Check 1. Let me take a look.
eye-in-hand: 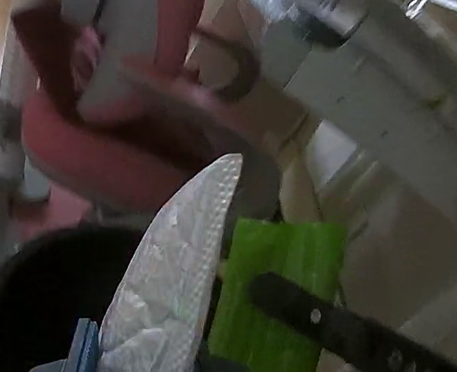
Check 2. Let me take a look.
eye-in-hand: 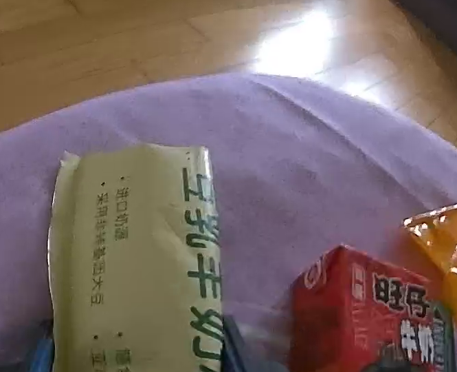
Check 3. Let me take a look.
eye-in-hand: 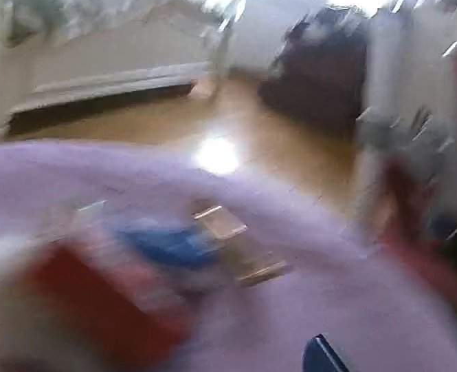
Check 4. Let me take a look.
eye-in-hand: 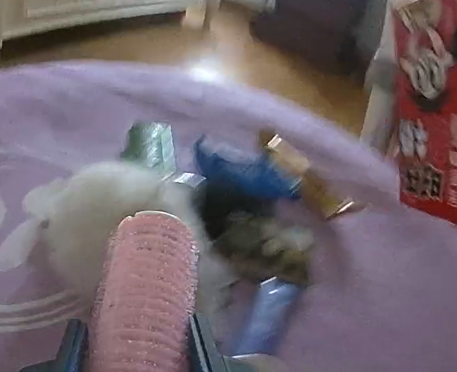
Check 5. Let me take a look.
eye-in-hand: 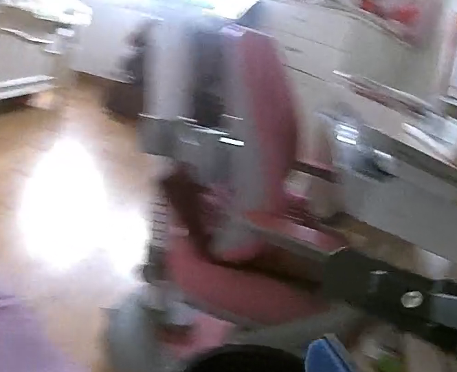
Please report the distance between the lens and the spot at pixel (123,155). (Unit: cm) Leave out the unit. 226.9
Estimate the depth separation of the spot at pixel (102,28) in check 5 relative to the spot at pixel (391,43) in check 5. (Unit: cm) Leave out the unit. 121.5
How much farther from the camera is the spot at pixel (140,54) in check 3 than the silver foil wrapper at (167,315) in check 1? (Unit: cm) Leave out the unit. 210.4
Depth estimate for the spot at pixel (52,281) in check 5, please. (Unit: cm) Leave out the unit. 118.5
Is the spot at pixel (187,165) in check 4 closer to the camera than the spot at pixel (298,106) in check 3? Yes
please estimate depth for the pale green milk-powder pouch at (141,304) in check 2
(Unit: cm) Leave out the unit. 10.4
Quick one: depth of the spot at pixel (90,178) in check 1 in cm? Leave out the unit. 51.2
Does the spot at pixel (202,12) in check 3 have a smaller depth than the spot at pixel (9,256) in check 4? No
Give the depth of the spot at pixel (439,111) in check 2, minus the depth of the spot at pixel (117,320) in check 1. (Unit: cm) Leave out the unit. 165.1
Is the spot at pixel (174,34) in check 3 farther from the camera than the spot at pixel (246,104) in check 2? Yes
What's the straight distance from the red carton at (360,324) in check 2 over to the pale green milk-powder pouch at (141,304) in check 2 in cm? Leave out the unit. 7.3
